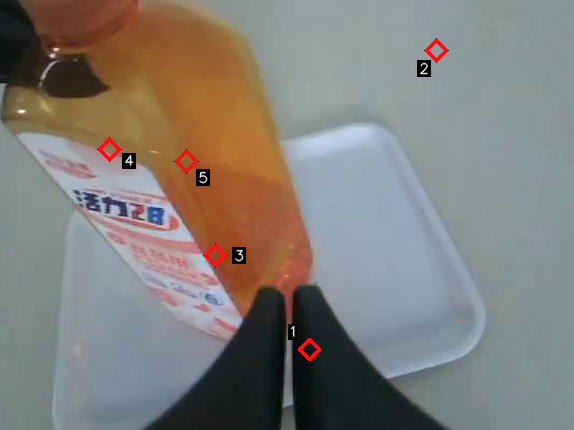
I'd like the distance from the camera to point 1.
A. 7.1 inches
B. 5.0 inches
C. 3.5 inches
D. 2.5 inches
C.
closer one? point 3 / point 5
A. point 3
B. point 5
B.
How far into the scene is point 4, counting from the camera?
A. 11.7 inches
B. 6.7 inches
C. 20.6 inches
B.
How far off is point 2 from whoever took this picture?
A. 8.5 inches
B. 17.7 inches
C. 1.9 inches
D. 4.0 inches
B.
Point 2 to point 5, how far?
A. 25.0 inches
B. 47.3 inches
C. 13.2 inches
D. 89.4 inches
C.
